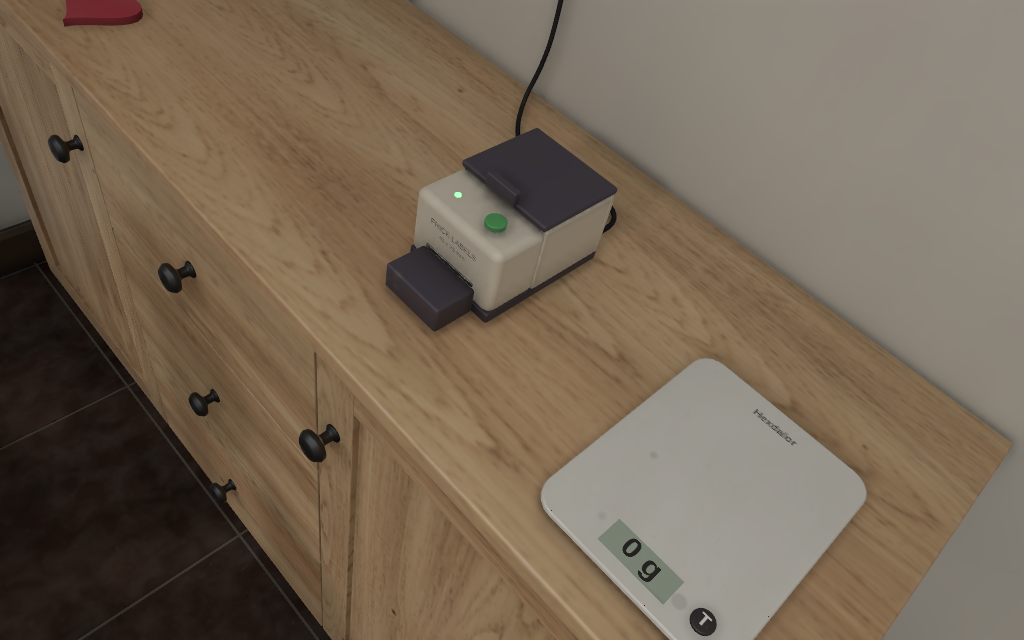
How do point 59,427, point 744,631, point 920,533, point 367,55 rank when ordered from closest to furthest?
point 744,631 < point 920,533 < point 367,55 < point 59,427

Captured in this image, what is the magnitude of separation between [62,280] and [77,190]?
1.573ft

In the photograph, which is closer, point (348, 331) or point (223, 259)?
point (348, 331)

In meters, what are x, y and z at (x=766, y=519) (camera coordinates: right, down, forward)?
(0.187, 0.147, 0.571)

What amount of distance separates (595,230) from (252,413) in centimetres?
48.1

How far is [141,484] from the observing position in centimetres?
135.8

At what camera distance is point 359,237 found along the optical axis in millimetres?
714

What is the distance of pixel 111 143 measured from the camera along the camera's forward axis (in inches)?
33.20

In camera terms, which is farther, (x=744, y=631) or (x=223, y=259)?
(x=223, y=259)

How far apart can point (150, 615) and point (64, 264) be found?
0.663 meters

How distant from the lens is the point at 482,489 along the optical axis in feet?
1.860

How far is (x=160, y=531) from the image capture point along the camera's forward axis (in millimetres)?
1310

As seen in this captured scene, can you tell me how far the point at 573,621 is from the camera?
20.49 inches

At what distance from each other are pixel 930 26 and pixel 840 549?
0.403 metres

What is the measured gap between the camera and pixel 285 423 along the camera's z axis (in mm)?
841

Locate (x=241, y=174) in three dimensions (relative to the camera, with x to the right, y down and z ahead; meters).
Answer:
(-0.259, -0.139, 0.742)

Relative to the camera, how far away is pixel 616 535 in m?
0.541

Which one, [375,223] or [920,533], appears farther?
[375,223]

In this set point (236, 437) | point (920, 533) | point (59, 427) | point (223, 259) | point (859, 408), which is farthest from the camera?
point (59, 427)

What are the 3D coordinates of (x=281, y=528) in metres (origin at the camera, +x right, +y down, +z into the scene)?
(-0.322, 0.291, 1.083)

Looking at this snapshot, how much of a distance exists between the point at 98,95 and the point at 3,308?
0.989 metres

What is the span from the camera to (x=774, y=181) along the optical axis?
747 mm

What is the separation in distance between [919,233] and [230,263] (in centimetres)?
62.2
